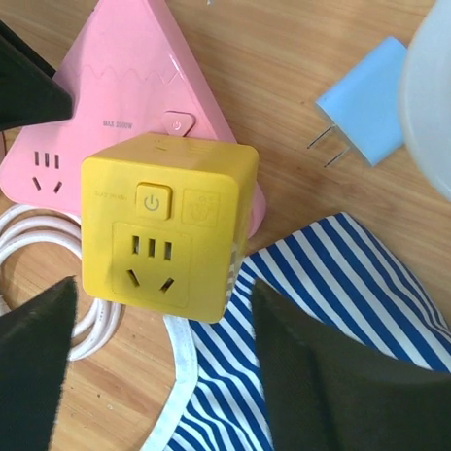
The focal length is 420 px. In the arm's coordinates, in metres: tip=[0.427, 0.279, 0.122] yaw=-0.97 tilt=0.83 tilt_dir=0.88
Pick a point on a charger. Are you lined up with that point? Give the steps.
Charger: at (167, 185)
Spot straight below the gripper: (170, 281)
Error right in the image ≈ 0.001 m
Error up in the image ≈ 0.035 m
Image right, in the arm's axes = (cos(yaw), sin(yaw)) = (cos(-0.97), sin(-0.97)) = (0.565, -0.825)
Image up, in the arm's axes = (-sin(yaw), cos(yaw)) = (0.825, 0.565)
Move = error right × image right + error up × image up = 0.001 × (0.565, -0.825) + 0.035 × (0.825, 0.565) = (0.029, 0.019) m
New position = tip + move = (0.427, 0.279) + (0.029, 0.019) = (0.456, 0.298) m
Distance to move = √(0.029² + 0.019²) = 0.035 m
Lined up (within 0.02 m)? 0.035 ≥ 0.02, so no
